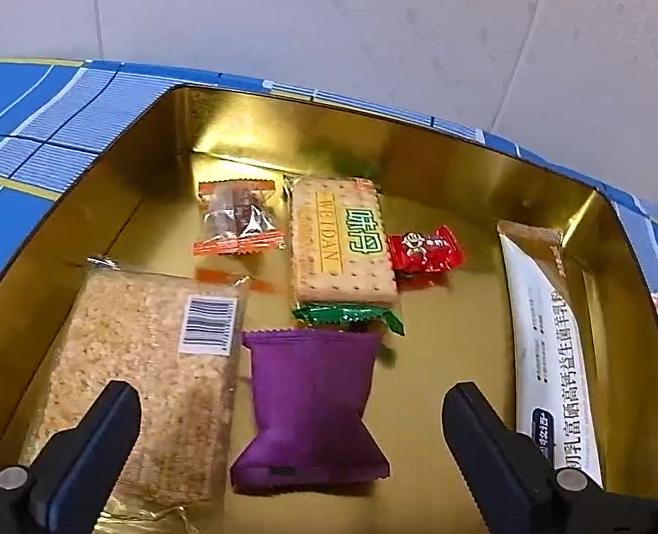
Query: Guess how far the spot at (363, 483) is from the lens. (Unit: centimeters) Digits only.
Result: 16.2
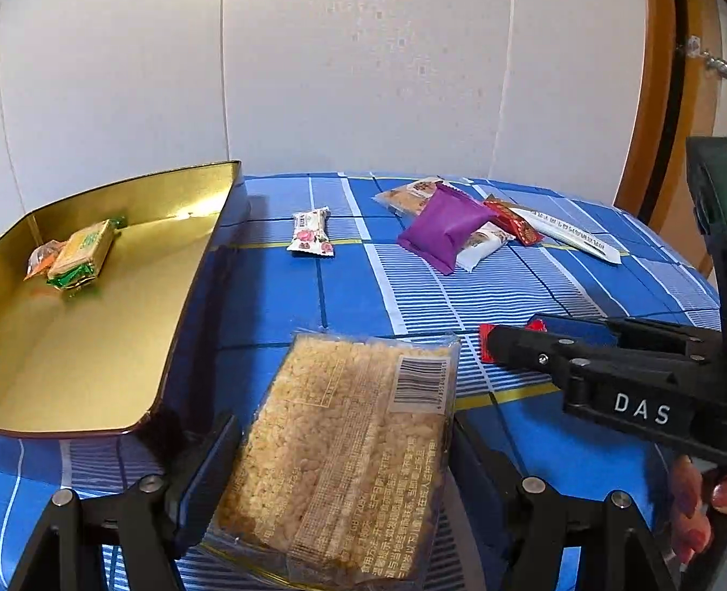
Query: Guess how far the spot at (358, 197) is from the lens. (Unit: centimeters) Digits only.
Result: 34.0
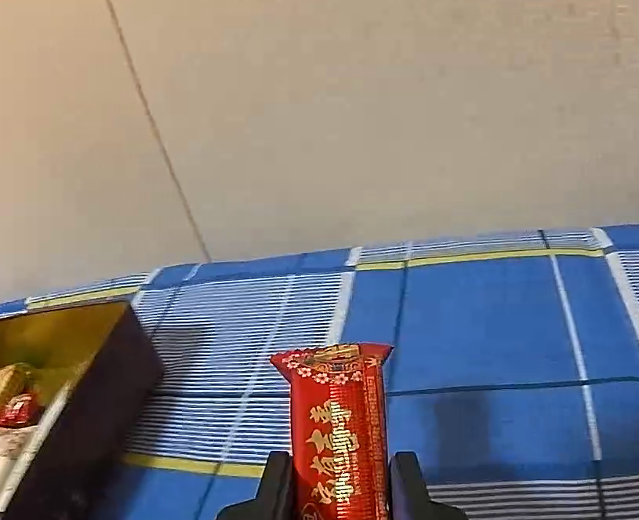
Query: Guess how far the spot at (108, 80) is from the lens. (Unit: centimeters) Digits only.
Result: 35.2
